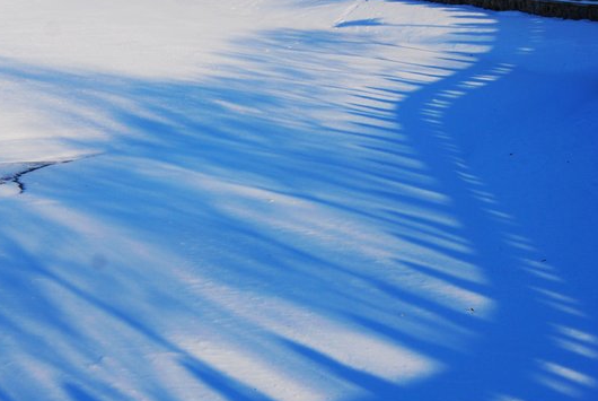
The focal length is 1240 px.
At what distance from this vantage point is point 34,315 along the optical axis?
9.58 m

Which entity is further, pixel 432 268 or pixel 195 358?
pixel 432 268

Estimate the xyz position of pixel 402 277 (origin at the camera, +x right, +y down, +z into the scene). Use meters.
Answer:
(0.88, 0.65, 10.56)

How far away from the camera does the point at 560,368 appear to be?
8.62 metres

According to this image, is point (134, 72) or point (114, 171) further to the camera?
point (134, 72)

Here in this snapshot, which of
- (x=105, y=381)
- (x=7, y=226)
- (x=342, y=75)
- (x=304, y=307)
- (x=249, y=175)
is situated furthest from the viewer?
(x=342, y=75)

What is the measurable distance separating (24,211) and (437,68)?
37.0 ft

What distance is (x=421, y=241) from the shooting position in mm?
11621

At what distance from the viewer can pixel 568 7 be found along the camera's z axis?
2423cm

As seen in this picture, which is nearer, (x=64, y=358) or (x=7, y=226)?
(x=64, y=358)

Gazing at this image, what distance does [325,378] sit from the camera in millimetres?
8383

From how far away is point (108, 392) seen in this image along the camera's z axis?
813 centimetres

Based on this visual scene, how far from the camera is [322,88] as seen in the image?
20473mm

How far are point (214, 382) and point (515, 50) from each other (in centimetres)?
1540

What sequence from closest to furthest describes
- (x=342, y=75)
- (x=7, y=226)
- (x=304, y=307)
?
(x=304, y=307), (x=7, y=226), (x=342, y=75)

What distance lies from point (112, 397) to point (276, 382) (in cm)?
110

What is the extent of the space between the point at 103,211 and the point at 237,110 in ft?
20.5

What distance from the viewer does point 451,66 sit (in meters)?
22.3

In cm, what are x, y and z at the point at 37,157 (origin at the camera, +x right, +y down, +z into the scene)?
(-320, -53, 1530)

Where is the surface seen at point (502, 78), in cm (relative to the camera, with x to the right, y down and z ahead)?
(333, -199, 2030)

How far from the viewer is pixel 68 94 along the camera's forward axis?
20152mm

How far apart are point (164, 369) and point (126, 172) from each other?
248 inches

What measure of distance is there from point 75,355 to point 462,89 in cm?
1205
